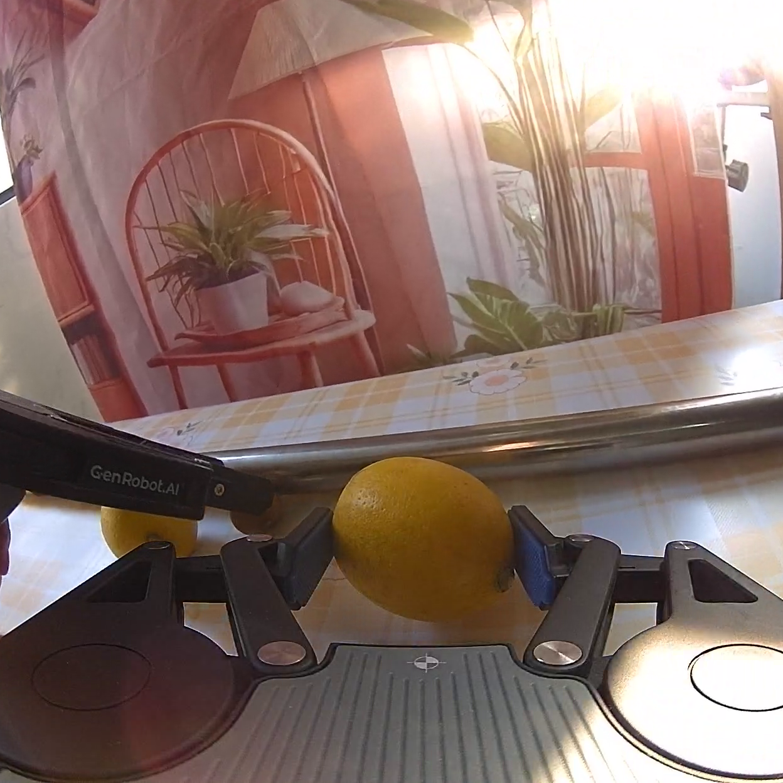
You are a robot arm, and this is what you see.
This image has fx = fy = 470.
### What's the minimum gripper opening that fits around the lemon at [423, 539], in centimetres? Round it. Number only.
5

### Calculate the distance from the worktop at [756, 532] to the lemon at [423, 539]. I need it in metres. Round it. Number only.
0.14

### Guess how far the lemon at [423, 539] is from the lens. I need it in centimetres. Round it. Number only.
12

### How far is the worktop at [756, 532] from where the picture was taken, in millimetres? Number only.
150

